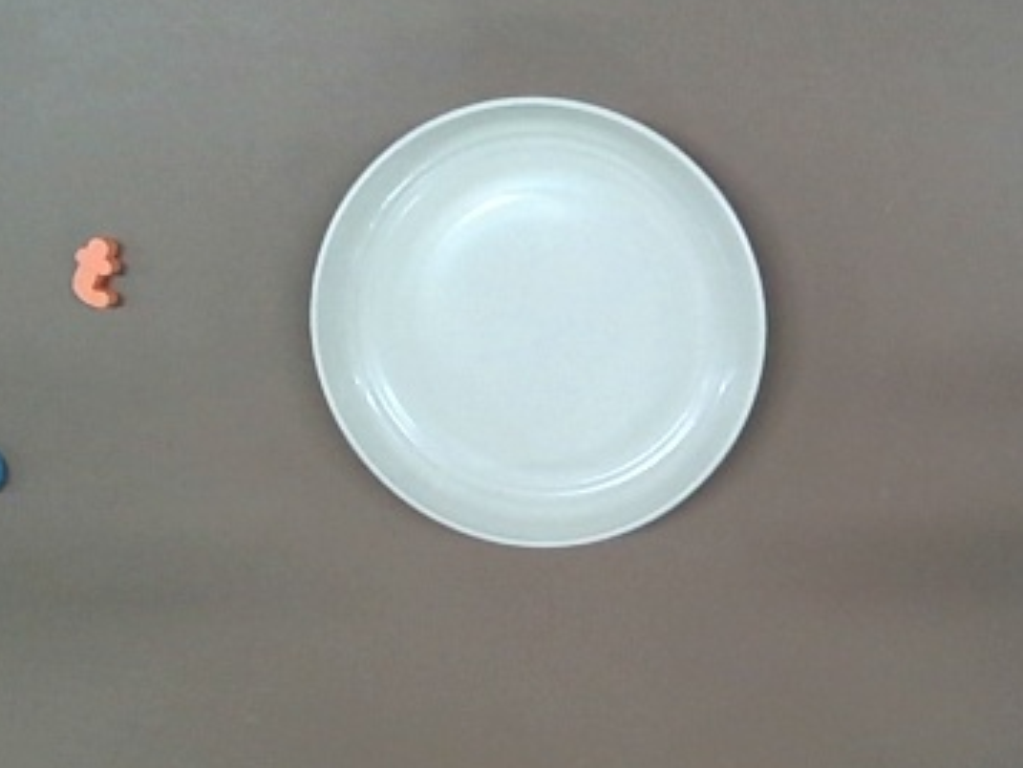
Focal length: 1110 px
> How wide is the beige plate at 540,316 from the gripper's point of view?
approximately 19.9 cm
